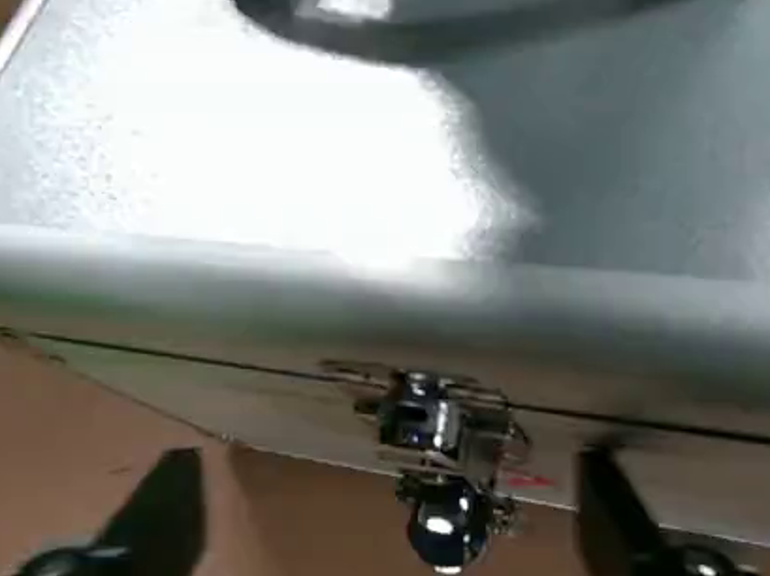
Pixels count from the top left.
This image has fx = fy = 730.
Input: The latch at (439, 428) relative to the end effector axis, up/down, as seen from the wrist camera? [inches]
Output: 0.7 in up
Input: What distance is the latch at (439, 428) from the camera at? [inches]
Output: 5.1 in
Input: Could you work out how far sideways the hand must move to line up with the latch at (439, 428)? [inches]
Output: 0.4 in right
